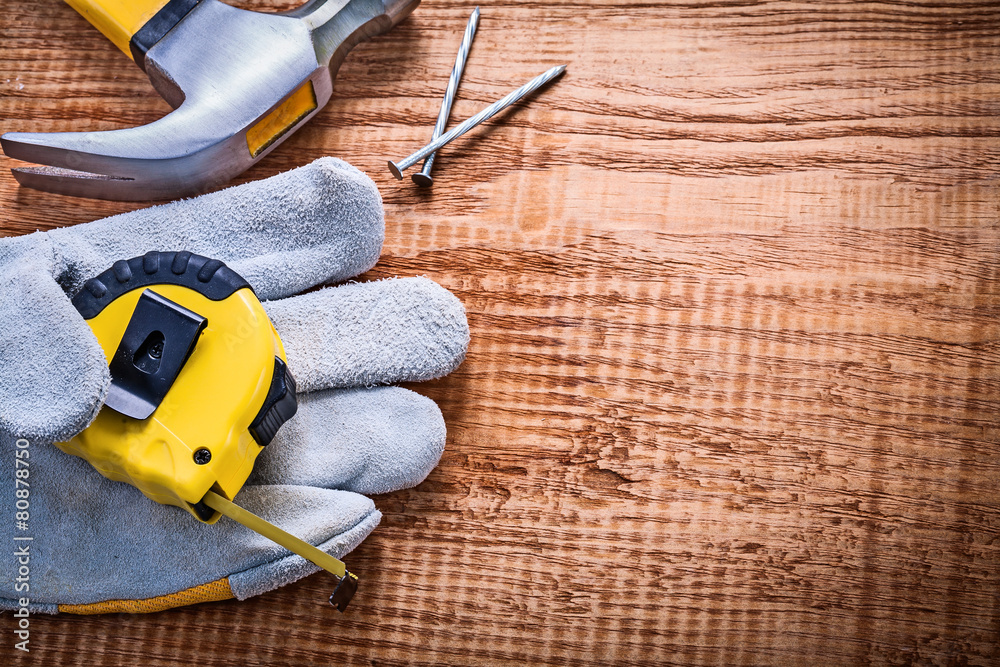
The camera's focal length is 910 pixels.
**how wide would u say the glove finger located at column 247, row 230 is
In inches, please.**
Approximately 1.4 in.

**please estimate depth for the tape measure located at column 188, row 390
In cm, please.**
Looks like 25.8 cm.

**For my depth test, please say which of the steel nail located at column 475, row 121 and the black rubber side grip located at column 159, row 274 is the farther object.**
The steel nail is deeper.

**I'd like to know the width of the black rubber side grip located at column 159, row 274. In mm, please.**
About 10 mm, judging by the image.

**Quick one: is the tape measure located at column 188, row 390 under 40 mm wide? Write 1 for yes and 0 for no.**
0

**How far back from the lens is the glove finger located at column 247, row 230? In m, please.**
I'd say 0.301 m.

